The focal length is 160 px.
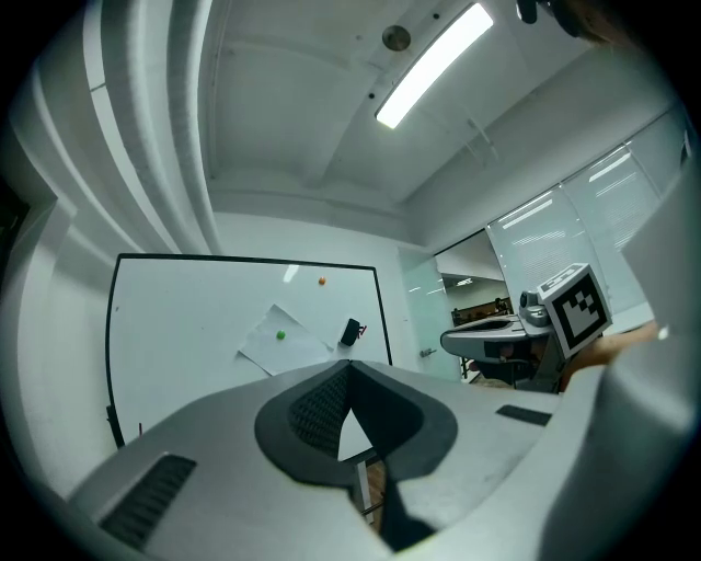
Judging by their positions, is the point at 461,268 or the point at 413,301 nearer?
the point at 413,301

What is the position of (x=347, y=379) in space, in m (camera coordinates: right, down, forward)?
(-0.002, 0.064, 0.097)

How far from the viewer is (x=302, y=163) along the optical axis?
5.908 ft

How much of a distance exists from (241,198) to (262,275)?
1.502 metres

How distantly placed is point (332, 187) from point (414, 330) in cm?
226.9

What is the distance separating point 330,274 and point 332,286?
0.191 feet

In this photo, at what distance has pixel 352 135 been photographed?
5.278ft

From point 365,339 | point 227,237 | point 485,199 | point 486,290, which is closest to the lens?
point 365,339

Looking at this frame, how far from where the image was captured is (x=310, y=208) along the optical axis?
1.930 m

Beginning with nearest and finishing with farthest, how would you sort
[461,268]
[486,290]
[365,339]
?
[365,339]
[486,290]
[461,268]

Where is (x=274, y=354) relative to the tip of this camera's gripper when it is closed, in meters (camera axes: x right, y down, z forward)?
(-0.283, 0.214, 0.426)

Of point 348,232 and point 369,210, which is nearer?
point 348,232

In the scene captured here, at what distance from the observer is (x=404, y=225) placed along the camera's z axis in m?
2.903

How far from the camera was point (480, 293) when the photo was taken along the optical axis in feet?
7.477

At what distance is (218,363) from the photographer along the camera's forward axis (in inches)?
16.93

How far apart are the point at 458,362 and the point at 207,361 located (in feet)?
9.975

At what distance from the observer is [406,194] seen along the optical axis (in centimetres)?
274.4

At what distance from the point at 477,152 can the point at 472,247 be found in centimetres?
140.9

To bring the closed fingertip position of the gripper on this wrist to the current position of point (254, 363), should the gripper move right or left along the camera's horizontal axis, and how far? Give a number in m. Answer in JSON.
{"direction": "left", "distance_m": 0.341}

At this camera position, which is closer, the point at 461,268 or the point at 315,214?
the point at 315,214

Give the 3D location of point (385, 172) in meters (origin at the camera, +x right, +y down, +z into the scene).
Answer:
(0.528, -1.658, 2.241)

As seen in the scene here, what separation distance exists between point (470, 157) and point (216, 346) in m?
3.383

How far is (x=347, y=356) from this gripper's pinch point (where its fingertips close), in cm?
62.9

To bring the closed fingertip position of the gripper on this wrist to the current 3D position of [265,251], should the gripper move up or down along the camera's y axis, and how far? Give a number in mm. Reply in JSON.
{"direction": "up", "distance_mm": 315}

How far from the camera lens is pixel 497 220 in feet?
5.776

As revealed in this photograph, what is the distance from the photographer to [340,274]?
0.790m

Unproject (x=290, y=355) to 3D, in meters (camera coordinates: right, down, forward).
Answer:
(-0.222, 0.280, 0.565)
